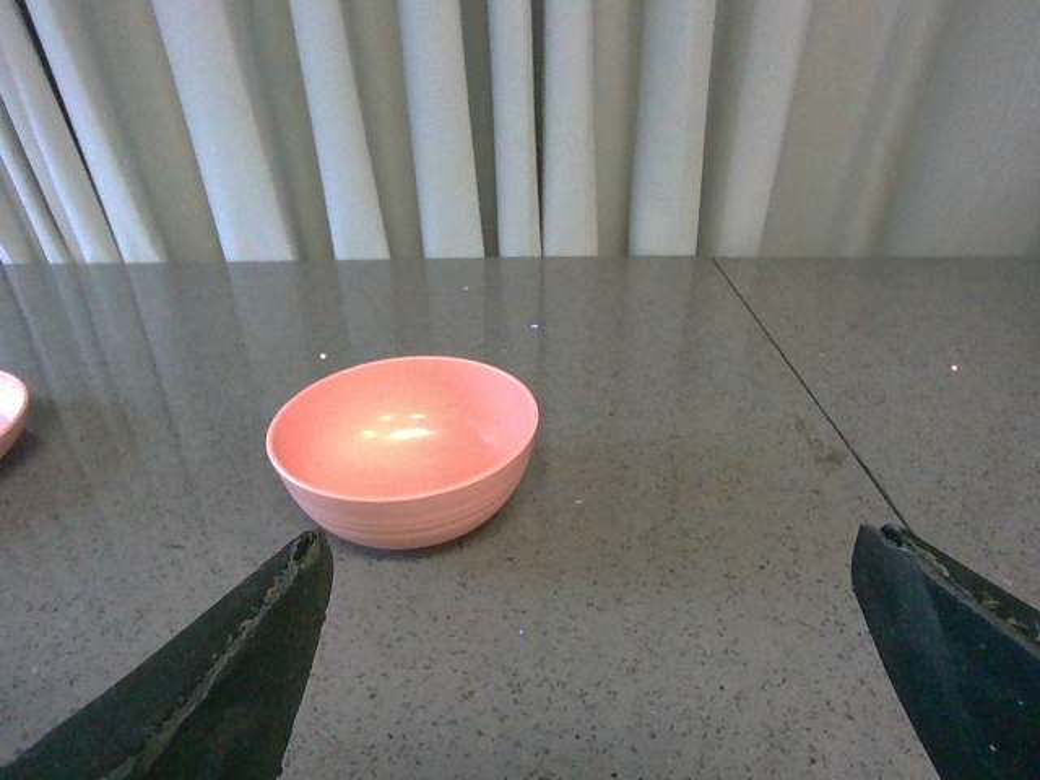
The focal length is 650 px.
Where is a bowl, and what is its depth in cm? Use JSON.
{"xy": [398, 450], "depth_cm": 39.9}
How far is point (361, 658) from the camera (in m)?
0.272
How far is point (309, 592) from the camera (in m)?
0.091
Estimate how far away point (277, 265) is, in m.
0.698
